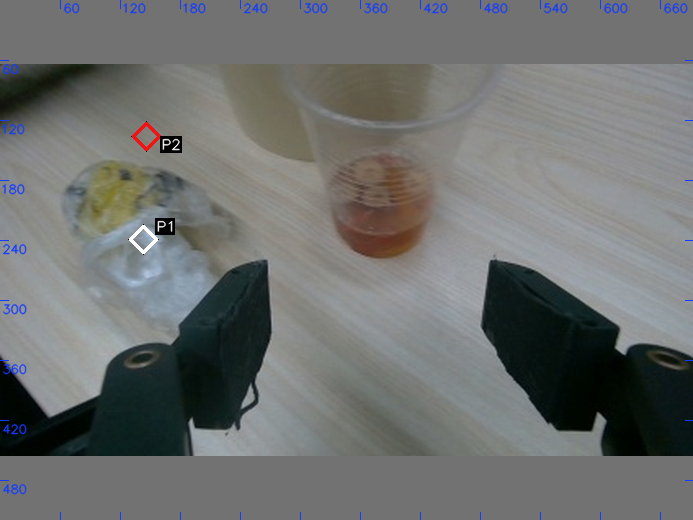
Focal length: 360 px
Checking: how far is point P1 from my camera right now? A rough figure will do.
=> The depth is 153mm.
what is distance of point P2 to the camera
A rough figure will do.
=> Estimated at 239mm.
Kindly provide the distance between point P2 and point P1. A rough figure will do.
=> Just about 123mm.
